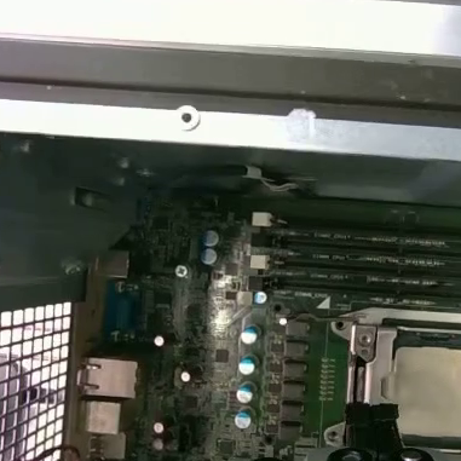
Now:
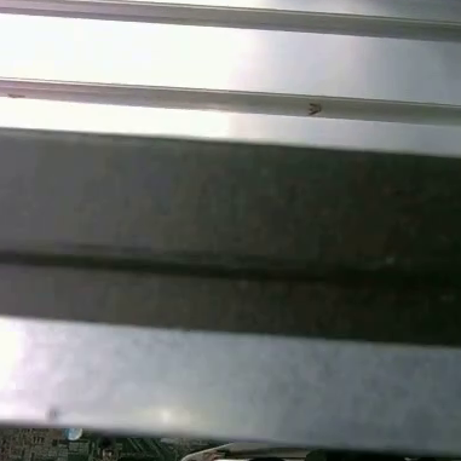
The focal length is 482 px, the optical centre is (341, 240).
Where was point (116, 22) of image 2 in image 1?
out of view
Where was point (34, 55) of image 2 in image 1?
[194, 20]
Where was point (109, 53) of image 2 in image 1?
[253, 19]
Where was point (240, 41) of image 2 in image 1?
[356, 9]
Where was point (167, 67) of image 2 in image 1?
[299, 30]
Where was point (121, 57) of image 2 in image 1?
[263, 22]
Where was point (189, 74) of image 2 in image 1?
[316, 36]
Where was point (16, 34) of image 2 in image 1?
[179, 4]
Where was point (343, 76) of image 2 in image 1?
[437, 38]
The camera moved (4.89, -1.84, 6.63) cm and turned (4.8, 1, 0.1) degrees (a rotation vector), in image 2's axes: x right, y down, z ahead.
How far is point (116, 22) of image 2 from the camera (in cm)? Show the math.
Match in image 1: out of view, so can't triangulate
Depth by eye ≈ 21.5 cm
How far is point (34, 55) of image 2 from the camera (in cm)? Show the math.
Match in image 1: (194, 20)
Lens distortion: too large to triangulate
Depth by eye ≈ 21.2 cm
